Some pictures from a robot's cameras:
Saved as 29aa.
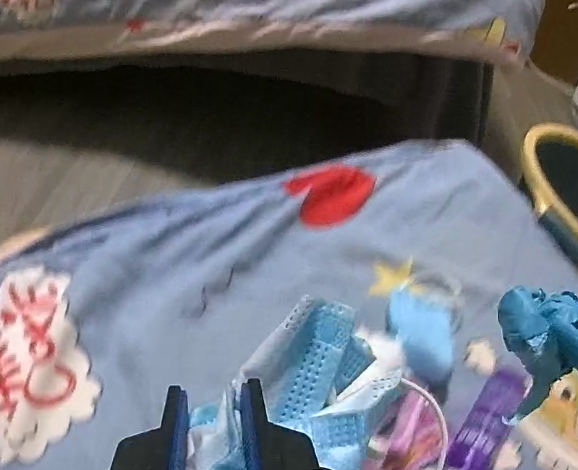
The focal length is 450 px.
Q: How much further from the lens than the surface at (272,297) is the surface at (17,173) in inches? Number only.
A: 15.3
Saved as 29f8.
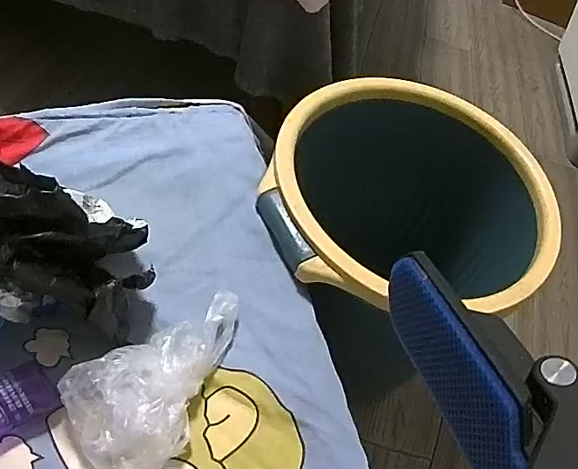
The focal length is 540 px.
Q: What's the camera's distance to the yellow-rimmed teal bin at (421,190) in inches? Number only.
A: 22.6
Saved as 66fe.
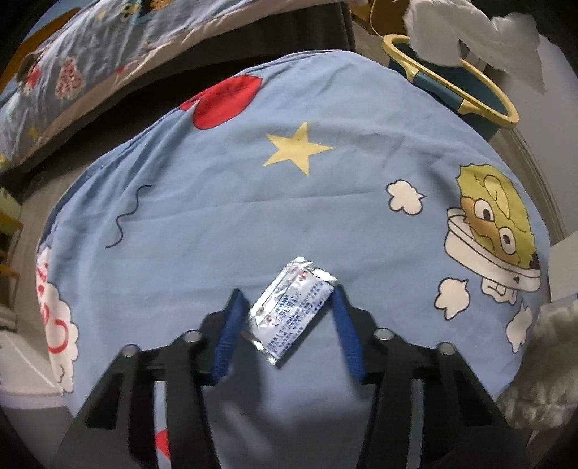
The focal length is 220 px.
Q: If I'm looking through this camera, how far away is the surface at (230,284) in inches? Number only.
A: 5.0
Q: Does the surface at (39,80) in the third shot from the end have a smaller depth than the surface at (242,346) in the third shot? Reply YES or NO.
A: NO
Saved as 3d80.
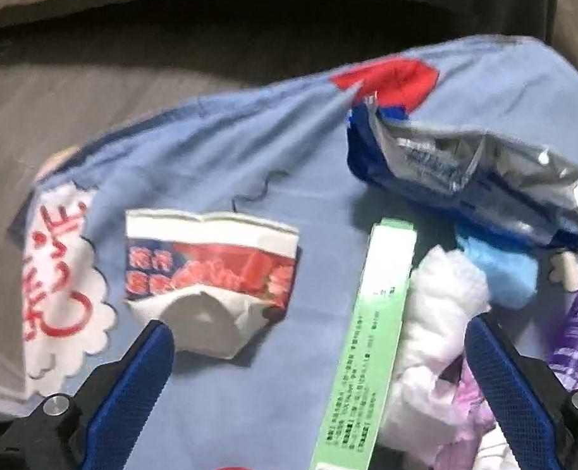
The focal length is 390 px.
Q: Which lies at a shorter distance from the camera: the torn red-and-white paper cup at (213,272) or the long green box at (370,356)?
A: long green box
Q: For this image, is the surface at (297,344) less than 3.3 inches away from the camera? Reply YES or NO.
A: NO
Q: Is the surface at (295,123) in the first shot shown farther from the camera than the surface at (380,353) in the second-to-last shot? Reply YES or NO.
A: YES
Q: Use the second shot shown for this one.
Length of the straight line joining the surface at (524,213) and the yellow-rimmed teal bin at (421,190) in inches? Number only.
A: 5.3
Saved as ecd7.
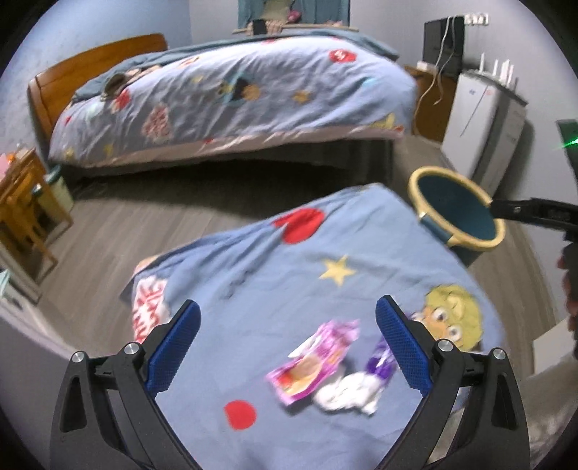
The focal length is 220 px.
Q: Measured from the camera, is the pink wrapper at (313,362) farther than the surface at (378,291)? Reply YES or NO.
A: NO
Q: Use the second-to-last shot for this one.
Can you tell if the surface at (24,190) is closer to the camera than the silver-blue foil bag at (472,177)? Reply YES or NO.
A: NO
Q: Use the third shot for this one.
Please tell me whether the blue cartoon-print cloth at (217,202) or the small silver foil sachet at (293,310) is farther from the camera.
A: blue cartoon-print cloth
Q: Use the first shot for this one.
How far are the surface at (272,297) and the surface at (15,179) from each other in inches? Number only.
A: 25.1
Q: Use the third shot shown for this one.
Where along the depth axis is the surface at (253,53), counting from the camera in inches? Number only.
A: 14.9
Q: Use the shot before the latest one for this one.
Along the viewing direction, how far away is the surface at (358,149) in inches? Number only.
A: 8.2
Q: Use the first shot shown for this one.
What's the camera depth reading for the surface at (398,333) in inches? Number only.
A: 11.0
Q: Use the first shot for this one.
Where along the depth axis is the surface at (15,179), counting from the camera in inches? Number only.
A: 27.8
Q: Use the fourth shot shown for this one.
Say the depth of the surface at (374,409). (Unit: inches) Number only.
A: 4.7
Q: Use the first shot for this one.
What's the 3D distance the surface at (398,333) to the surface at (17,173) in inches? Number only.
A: 29.2
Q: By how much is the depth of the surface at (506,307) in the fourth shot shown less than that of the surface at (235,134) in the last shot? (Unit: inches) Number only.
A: 16.3
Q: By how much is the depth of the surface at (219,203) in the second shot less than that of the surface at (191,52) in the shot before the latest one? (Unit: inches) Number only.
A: 12.1
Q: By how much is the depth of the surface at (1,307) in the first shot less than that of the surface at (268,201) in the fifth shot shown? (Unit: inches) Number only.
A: 19.5
